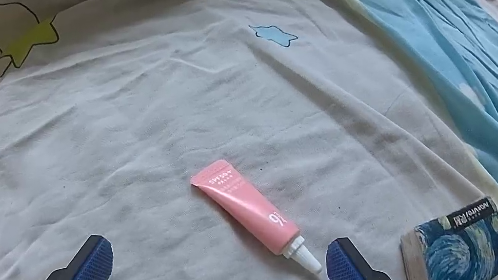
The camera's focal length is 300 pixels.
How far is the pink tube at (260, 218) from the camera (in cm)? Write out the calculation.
Real size ~ 1.7 cm
Endpoints: (249, 232), (273, 204)
Size in the image = sqrt((273 - 249)**2 + (232 - 204)**2) = 37 px
Distance from the camera = focal length * real size / size in the image = 300 * 1.7 / 37 = 13.8 cm
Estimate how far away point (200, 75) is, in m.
0.186
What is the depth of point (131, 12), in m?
0.222
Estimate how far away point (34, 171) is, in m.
0.158
